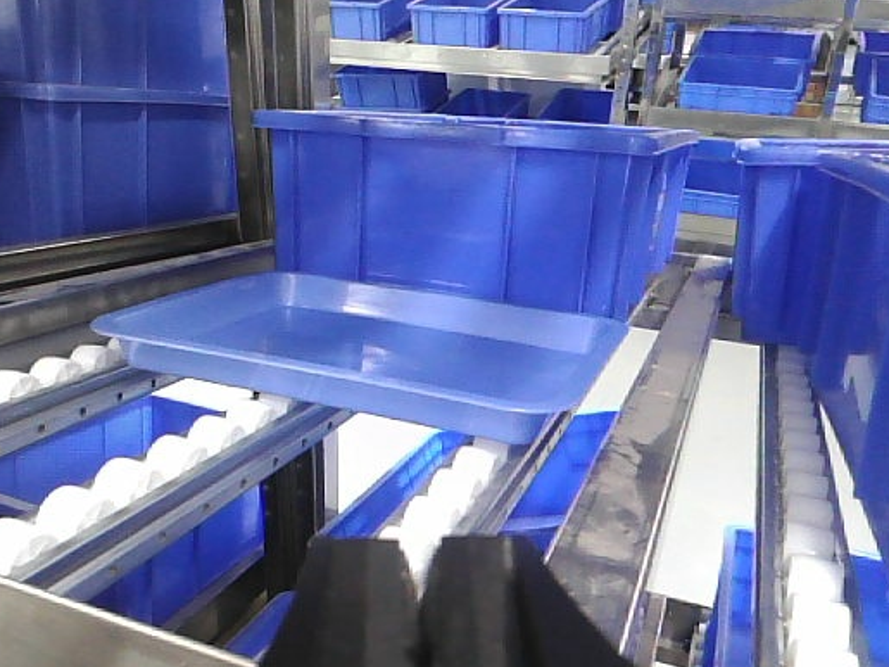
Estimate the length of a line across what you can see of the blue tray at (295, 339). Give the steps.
True size ≈ 33.2 cm
Opposite edges: (114, 312), (589, 385)
Size in the image = √((589 − 114)² + (385 − 312)²) = 481 px
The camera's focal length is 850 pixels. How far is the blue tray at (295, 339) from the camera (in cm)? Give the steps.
Depth = focal length × true size / size in the image = 850 × 33.2 / 481 = 58.7 cm
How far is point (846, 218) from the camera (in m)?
0.617
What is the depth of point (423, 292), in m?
0.738
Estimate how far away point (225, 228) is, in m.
1.002
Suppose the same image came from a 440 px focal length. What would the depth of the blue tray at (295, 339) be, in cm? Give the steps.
Depth = focal length × true size / size in the image = 440 × 33.2 / 481 = 30.4 cm
